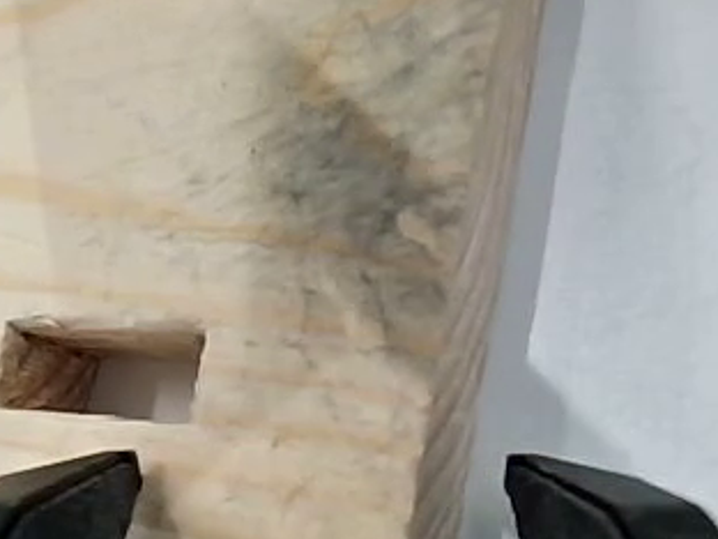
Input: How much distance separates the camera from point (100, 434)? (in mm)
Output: 97 mm
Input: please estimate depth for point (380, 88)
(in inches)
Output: 4.5 in
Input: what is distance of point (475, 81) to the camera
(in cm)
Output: 10.9 cm
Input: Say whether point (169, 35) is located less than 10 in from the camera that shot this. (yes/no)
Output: Yes
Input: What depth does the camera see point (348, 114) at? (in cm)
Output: 11.2 cm
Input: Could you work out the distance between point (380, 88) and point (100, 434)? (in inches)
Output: 2.6 in
